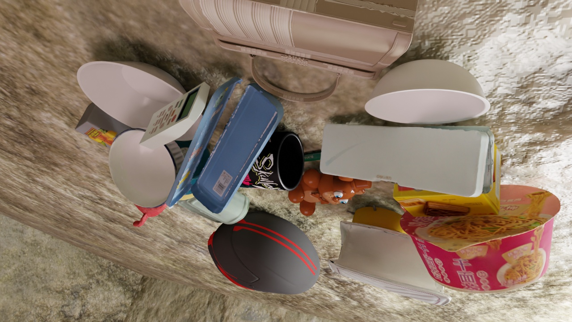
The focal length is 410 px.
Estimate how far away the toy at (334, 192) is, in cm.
65.1
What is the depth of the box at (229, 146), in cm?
52.5
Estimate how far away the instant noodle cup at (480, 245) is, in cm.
50.6
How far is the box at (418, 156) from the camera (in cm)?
46.3
